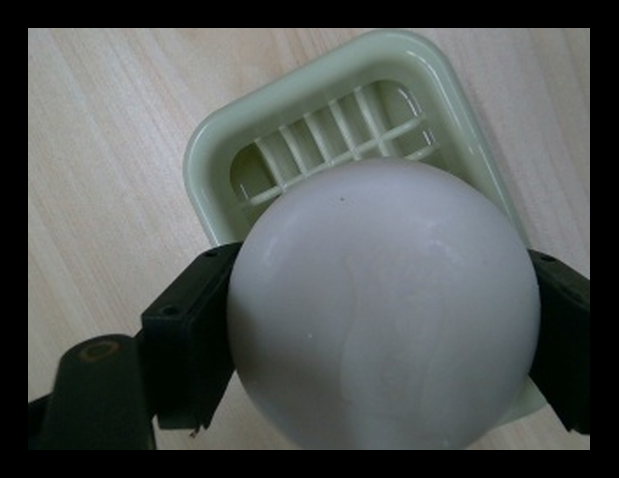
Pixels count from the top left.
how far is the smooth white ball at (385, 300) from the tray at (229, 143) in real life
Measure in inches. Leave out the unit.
2.8
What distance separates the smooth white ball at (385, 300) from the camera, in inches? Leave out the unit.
2.6
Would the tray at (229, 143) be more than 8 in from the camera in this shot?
No.
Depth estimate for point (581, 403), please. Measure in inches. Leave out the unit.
2.6
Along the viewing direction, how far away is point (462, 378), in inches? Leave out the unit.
2.6
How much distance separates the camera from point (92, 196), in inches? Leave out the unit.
6.1
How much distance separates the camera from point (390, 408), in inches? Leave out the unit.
2.7
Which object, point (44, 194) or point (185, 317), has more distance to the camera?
point (44, 194)
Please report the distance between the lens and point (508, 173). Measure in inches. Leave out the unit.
5.2
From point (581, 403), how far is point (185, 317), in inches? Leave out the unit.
2.9
